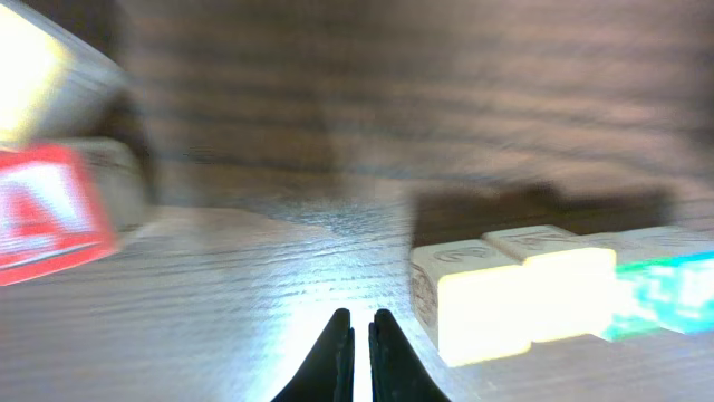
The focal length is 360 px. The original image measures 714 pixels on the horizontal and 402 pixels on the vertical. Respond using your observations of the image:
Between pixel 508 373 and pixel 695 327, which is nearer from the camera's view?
pixel 695 327

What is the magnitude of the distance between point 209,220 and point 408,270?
0.248ft

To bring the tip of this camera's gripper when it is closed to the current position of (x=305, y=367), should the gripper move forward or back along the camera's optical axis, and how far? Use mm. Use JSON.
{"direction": "back", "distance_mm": 29}

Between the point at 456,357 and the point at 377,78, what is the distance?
0.317 ft

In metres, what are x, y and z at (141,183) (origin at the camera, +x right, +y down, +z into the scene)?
(-0.071, -0.006, 0.117)

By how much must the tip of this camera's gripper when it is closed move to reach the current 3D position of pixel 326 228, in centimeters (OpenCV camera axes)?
(-1.1, -2.4, 3.7)

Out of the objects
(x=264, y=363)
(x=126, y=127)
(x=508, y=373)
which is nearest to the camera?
(x=126, y=127)

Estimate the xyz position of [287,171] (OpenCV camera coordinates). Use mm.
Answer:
(-25, -10, 125)

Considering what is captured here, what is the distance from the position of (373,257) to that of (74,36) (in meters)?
0.115

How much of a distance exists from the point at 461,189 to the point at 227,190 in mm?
85

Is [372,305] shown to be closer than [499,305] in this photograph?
No

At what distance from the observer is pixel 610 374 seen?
17.1cm

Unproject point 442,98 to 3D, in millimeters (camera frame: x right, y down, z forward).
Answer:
(30, -37, 131)

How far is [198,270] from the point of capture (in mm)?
126

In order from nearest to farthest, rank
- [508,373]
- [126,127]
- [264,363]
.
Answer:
[126,127]
[264,363]
[508,373]

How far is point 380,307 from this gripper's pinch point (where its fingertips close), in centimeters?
4.8

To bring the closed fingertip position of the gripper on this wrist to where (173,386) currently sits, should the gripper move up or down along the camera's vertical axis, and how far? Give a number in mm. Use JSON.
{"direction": "down", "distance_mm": 35}

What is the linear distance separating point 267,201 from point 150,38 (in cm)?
6.2

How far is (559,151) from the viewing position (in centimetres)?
14.4

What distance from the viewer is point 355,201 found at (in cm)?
13.2

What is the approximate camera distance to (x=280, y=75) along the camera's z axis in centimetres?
11.9

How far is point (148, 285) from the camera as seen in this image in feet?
0.406

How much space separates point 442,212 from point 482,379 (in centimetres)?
7.9

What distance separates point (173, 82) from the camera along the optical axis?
114 millimetres

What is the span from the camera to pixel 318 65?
0.397ft

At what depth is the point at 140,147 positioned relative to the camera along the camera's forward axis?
4.54 inches

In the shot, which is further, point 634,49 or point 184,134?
point 634,49
